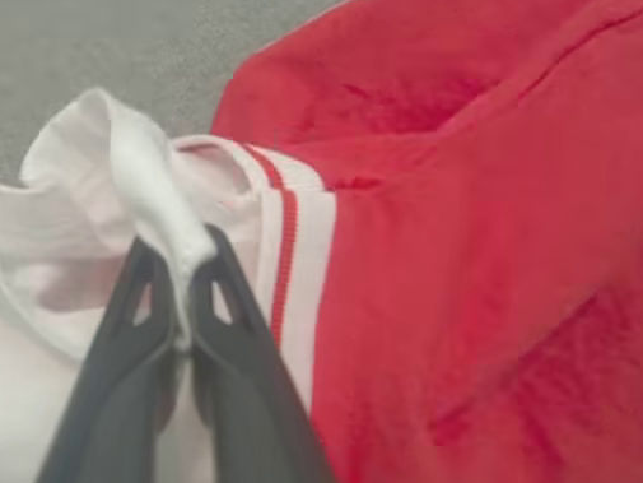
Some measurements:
- Check whether the distance from the camera to the surface at <374, 171> exceeds 90 millimeters. True or false?
- True.
- Report the depth value at the surface at <406, 59>. No need to be exact.
- Roughly 178 millimeters.
- quick check: the surface at <178, 32> or the surface at <633, 425> closer to cam?
- The surface at <633, 425>.
- How far away does the surface at <391, 64> sit from the point where this was shot? No need to be exact.
- Roughly 178 millimeters.
- Is the surface at <629, 57> at a shallower depth than the surface at <443, 325>? True or false?
- False.
- Determine the distance from the surface at <443, 325> to the surface at <406, 59>. No need to be exact.
- Roughly 78 millimeters.
